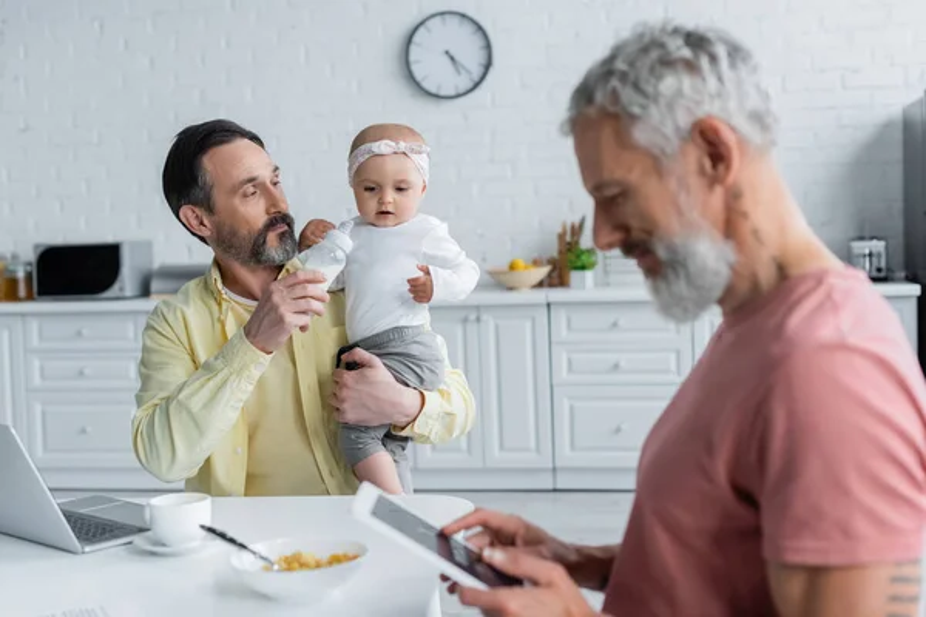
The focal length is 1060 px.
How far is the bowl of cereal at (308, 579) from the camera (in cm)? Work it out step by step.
Edge pixels: (230, 556), (365, 556)
Actual size parallel to the image plane ≈ 17.0 cm
Size in pixels = 365 - 230 = 135 px
Depth = focal length * actual size / size in pixels = 1060 * 17.0 / 135 = 133.5 cm
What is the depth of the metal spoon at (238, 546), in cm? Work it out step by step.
Edge pixels: (200, 523), (277, 566)
Actual size parallel to the image plane ≈ 12.6 cm
Size in pixels = sqrt((277 - 200)^2 + (566 - 523)^2) = 88 px
Depth = focal length * actual size / size in pixels = 1060 * 12.6 / 88 = 151.8 cm
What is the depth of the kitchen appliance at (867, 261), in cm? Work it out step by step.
Edge pixels: (873, 236), (873, 279)
Actual size parallel to the image plane ≈ 17.8 cm
Size in pixels = 279 - 236 = 43 px
Depth = focal length * actual size / size in pixels = 1060 * 17.8 / 43 = 438.8 cm
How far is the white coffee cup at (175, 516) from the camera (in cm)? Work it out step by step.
Edge pixels: (149, 518), (211, 518)
Actual size parallel to the image plane ≈ 9.3 cm
Size in pixels = 211 - 149 = 62 px
Depth = focal length * actual size / size in pixels = 1060 * 9.3 / 62 = 159.0 cm
